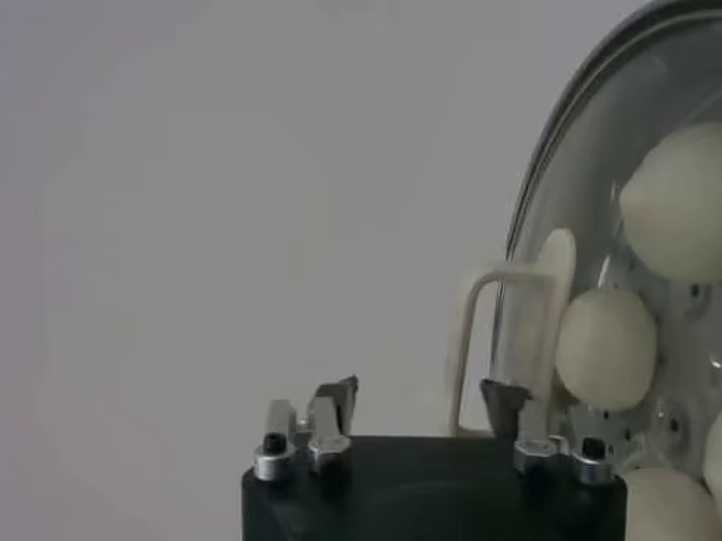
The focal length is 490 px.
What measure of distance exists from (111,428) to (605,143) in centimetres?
60.1

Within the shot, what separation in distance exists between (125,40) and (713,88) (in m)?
0.55

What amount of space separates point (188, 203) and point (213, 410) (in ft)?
0.80

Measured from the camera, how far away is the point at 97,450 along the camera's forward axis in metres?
0.60

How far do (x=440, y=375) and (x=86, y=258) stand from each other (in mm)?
427

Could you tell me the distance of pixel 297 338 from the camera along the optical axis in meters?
0.58

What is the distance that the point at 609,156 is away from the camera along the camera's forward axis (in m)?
0.27

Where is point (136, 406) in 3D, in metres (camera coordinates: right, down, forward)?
(-0.263, 0.160, 0.589)

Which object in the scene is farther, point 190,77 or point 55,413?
point 55,413

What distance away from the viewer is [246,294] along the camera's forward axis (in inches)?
22.47

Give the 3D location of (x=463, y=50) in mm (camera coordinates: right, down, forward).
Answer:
(116, -246, 533)

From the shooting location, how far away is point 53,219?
0.56 meters

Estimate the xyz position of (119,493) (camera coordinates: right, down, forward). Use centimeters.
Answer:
(-28.9, 26.8, 60.4)

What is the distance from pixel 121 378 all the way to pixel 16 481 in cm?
17.7

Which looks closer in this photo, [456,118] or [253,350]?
[456,118]

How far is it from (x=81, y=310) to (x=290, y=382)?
0.25 m

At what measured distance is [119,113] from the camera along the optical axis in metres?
0.54

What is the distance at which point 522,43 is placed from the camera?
531 mm

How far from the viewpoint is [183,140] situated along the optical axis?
548 millimetres

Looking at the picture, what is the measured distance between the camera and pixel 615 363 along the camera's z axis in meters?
0.27

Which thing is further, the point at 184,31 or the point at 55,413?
the point at 55,413
